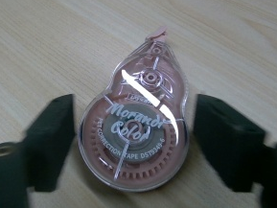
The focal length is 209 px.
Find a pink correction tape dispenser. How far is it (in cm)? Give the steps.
Position in the image: (139, 128)
Edge pixels: (107, 87), (188, 146)
Apparent span = sqrt((188 - 107)**2 + (146 - 87)**2) = 100 px
Physical span ~ 4.3 cm
Distance = focal length * physical span / apparent span = 209 * 4.3 / 100 = 9.0 cm
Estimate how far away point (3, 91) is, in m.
0.128
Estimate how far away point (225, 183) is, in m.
0.071
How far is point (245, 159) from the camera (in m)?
0.065
